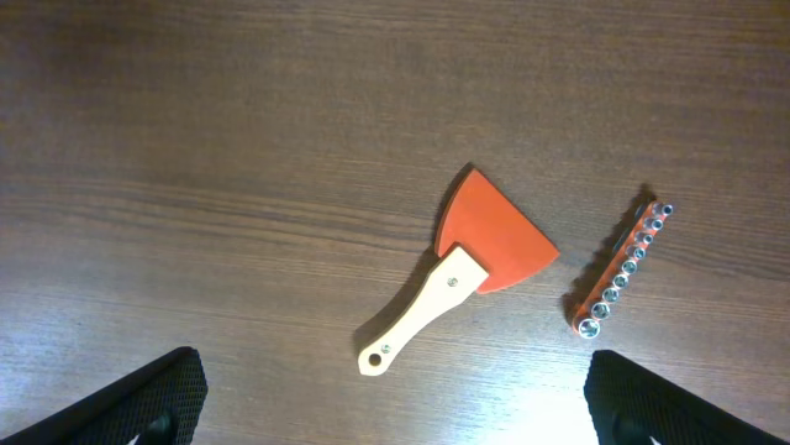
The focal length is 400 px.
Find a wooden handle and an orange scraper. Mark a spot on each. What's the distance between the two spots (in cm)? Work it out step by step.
Wooden handle: pixel (457, 277), depth ≈ 31.3 cm
Orange scraper: pixel (495, 249), depth ≈ 31.8 cm
Offset in the image plane ≈ 3.8 cm
Depth offset = 31.8 - 31.3 = 0.5 cm
Distance = √(offset in the image plane² + depth offset²) = √(3.8² + 0.5²) = 3.8 cm
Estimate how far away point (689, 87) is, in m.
0.32
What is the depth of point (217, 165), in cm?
33.2
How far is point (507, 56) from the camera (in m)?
0.32
